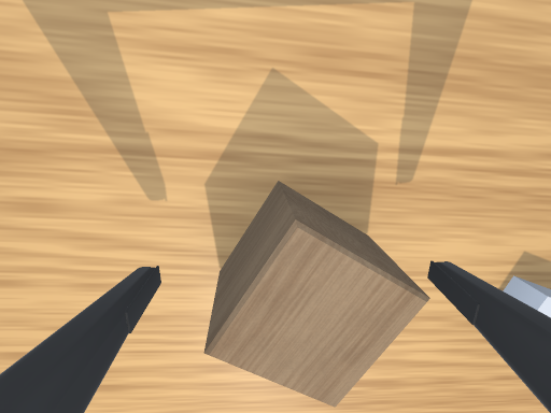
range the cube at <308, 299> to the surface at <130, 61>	10.3 cm.
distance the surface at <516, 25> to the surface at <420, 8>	4.0 cm.
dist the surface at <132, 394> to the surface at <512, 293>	20.3 cm.
